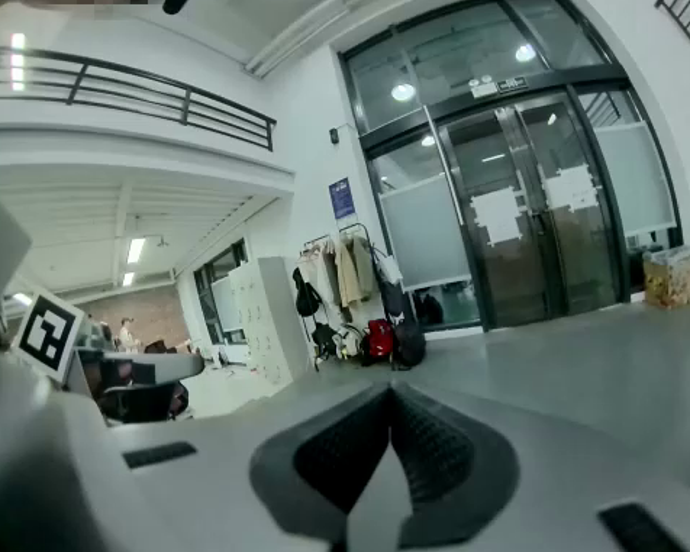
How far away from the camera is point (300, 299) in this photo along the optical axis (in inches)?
110.99

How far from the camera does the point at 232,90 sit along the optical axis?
274.7cm

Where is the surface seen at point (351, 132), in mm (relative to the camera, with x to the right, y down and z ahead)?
(28, -1868, 2556)

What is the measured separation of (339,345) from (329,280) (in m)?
0.78

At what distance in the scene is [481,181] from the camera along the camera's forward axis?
199.1 cm

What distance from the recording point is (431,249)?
2471 mm

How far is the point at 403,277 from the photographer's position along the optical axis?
2723mm

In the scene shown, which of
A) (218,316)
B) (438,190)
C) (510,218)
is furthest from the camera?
(218,316)

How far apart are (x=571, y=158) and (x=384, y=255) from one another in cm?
235.5

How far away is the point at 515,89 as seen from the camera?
4.893ft

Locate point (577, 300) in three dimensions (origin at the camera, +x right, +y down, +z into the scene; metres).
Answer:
(2.475, 0.290, 1.546)

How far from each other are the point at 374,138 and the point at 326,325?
8.228 ft

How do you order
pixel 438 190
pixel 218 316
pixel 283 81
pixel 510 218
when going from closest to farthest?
pixel 510 218, pixel 438 190, pixel 283 81, pixel 218 316

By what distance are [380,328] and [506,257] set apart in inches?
62.89

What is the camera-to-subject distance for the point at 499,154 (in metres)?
1.82

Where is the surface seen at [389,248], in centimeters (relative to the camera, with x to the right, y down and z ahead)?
(56.2, -35.6, 274.5)

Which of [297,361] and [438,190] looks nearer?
[438,190]

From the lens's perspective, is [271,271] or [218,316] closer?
[271,271]

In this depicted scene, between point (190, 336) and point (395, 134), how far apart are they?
7778 millimetres

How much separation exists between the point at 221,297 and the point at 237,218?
2.49 meters

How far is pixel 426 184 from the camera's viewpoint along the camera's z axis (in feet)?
7.80

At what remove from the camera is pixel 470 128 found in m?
1.94
